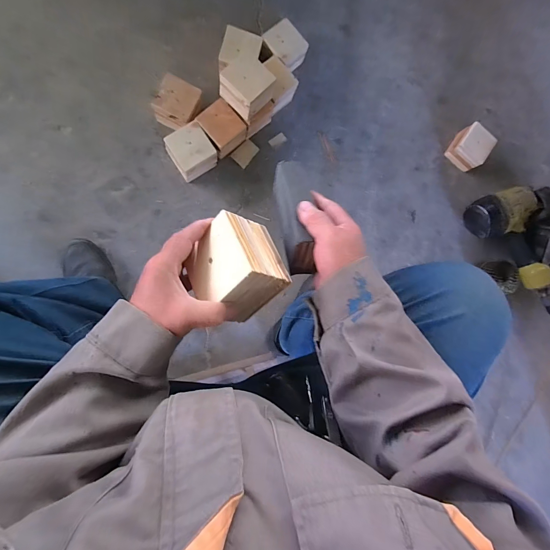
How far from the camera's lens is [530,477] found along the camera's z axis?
3.094 ft

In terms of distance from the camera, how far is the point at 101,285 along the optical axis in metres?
0.672

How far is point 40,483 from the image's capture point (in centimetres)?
26.2

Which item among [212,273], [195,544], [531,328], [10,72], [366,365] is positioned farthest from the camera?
[531,328]

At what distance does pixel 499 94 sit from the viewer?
99.3cm

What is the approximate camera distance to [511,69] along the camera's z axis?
0.991 meters

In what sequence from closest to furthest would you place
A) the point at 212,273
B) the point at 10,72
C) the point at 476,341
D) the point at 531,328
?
the point at 212,273 < the point at 476,341 < the point at 10,72 < the point at 531,328

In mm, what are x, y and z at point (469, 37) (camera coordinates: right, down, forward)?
(608, -741, 983)

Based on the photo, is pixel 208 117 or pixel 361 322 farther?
pixel 208 117

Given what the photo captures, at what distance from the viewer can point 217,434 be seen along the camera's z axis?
250 mm

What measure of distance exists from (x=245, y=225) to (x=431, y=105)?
34.72 inches

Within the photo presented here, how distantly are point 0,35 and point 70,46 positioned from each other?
167 millimetres

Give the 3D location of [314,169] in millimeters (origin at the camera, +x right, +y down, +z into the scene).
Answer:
(109, -292, 871)

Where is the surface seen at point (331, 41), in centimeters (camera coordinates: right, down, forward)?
(16.5, -68.4, 92.0)

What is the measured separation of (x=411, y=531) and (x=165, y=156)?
2.800 ft

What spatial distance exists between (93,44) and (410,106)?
0.879m

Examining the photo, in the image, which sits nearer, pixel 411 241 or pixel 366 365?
pixel 366 365

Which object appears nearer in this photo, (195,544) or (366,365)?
(195,544)

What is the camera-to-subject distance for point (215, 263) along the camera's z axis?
1.157 ft

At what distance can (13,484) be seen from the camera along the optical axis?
0.256 meters

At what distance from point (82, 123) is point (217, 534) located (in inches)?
35.36

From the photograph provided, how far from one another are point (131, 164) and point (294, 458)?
0.806m

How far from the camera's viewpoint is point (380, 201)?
88.4cm
